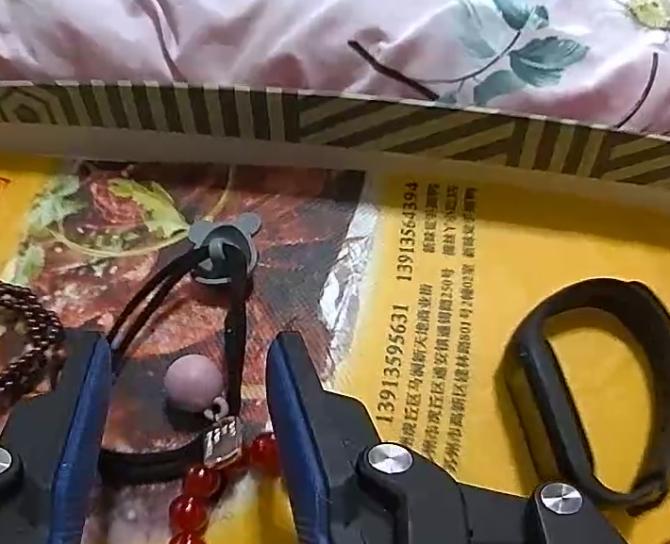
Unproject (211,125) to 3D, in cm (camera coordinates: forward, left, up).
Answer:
(18.4, 4.0, 4.8)

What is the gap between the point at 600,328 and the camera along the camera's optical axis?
16.6 cm

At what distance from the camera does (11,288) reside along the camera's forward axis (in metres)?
0.165

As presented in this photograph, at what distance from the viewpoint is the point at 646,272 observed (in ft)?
0.574

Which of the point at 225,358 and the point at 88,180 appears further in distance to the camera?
the point at 88,180

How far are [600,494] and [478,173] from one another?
0.105 m

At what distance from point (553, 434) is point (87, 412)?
10.8 centimetres

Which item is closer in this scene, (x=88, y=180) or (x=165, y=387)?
(x=165, y=387)

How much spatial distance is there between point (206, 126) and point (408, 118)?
0.219 ft

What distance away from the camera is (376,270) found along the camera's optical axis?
0.579 feet

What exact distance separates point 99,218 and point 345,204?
0.084m

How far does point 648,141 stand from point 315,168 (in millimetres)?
112

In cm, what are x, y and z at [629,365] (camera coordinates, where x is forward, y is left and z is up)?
(16.0, -9.2, -3.0)

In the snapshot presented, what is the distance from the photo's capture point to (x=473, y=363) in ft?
0.530

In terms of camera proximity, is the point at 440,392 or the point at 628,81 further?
the point at 628,81

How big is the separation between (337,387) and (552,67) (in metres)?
0.247

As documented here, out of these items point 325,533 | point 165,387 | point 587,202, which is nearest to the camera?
point 325,533

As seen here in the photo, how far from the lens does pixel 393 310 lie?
0.556 ft

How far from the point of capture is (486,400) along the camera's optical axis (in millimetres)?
156

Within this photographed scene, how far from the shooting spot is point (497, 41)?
313mm

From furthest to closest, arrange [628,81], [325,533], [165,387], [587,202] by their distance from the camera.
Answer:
1. [628,81]
2. [587,202]
3. [165,387]
4. [325,533]

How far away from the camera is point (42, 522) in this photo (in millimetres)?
68

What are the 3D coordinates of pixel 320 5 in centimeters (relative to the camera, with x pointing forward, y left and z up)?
(32.2, 0.3, 15.8)
